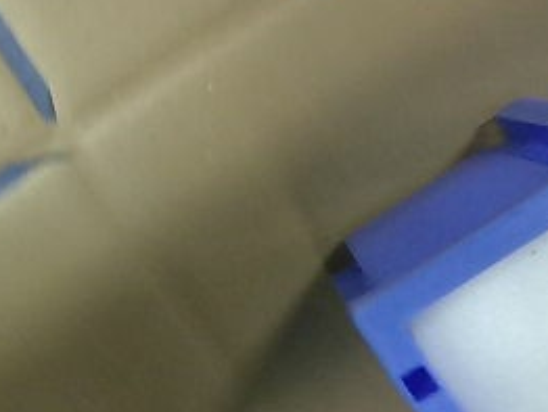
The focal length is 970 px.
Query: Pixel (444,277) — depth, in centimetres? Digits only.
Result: 29.3
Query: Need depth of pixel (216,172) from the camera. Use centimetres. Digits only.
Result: 41.9
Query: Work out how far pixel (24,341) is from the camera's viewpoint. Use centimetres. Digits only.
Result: 42.4
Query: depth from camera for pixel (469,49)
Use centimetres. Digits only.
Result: 41.8
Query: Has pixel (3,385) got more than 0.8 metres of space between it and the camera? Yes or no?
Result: no
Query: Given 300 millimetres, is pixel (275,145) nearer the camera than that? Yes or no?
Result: no
